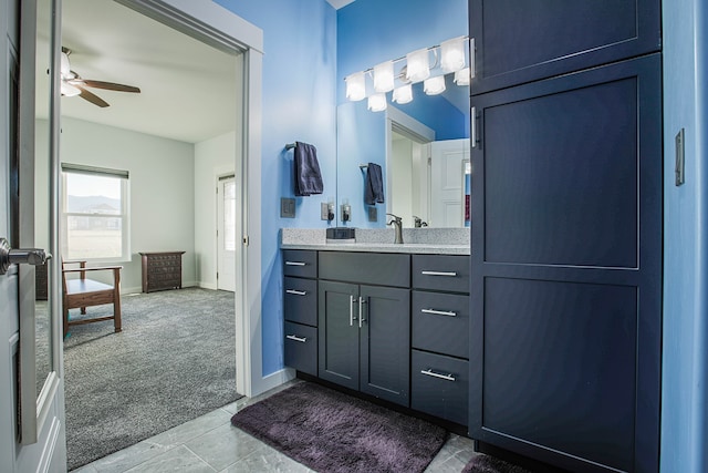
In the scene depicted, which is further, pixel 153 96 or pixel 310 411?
pixel 153 96

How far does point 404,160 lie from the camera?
92.6 inches

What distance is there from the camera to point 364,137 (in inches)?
98.9

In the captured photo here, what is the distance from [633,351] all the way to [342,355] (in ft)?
4.25

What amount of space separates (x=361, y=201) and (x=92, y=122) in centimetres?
483

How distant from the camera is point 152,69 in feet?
11.3

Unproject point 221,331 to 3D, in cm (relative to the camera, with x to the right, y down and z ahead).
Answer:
(-128, 92, 333)

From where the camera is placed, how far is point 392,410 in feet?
5.95

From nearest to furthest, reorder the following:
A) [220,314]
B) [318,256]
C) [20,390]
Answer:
[20,390], [318,256], [220,314]

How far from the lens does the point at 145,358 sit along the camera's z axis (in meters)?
2.61

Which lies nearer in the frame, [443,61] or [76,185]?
[443,61]

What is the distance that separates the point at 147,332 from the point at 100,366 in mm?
847

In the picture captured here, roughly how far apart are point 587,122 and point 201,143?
616cm

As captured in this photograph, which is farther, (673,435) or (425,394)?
(425,394)

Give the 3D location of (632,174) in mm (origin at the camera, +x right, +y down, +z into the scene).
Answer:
(892, -199, 1100)

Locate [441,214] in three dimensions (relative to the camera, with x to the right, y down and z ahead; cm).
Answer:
(56, -14, 218)

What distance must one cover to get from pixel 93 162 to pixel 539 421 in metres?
6.14

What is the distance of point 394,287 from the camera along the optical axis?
1713 mm

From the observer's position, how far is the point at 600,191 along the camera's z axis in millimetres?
1155

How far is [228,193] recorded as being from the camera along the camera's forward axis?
5.69 meters

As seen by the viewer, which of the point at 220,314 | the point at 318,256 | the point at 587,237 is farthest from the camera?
the point at 220,314

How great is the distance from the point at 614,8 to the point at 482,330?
3.93ft

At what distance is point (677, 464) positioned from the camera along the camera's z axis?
0.76 metres
